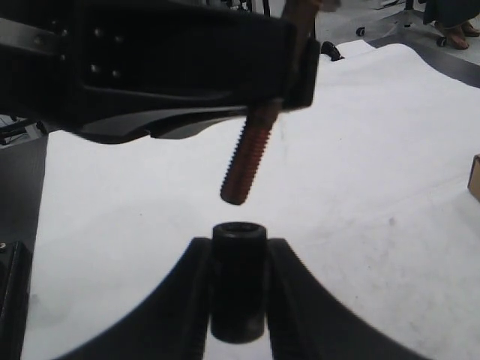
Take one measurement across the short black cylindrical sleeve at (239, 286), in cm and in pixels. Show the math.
Physical size ~ 3.5 cm
Opposite edges: (239, 343), (240, 222)
Size in the image = sqrt((240 - 239)**2 + (343 - 222)**2) = 121 px
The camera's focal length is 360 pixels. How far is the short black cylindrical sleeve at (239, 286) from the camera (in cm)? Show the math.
Depth = focal length * physical size / size in the image = 360 * 3.5 / 121 = 10.4 cm
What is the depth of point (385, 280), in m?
0.299
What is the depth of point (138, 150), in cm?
52.8
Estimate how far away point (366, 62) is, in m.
0.619
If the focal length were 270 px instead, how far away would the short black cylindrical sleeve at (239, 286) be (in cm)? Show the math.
Depth = focal length * physical size / size in the image = 270 * 3.5 / 121 = 7.8 cm
